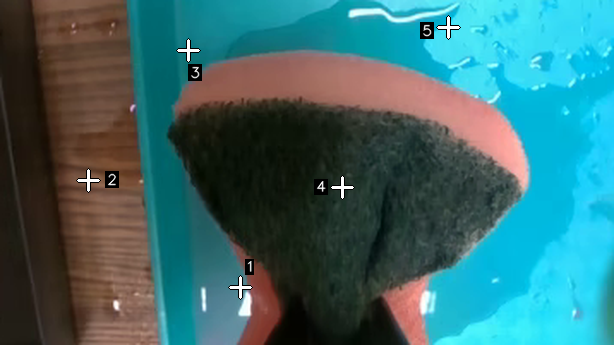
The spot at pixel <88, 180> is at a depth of 0.242 meters.
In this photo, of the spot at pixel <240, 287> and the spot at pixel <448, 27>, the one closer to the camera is the spot at pixel <448, 27>.
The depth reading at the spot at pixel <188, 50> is 0.221 meters.
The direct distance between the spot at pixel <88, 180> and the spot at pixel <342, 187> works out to 0.185 meters.
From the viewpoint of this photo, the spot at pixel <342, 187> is 0.084 meters away.
